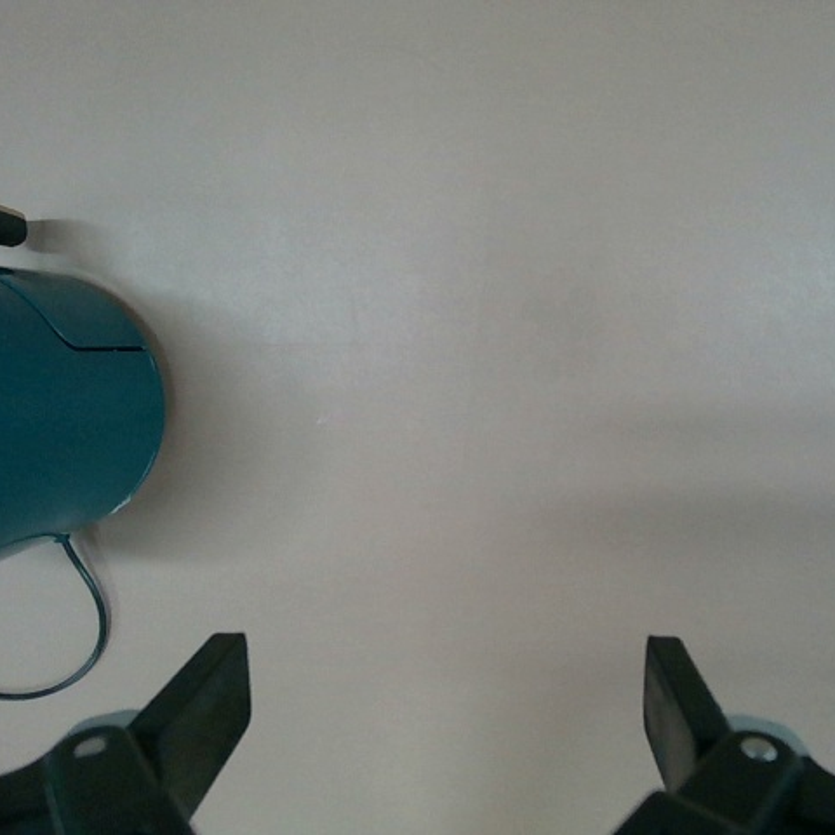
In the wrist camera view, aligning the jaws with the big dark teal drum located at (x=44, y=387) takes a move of 28.6 centimeters to the left and 6.3 centimeters up.
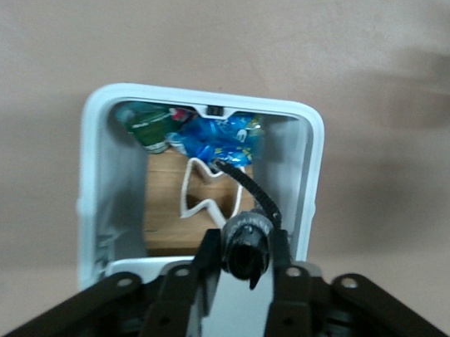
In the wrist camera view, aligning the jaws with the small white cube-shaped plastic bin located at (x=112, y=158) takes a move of 8.9 centimeters to the left and 4.7 centimeters up.
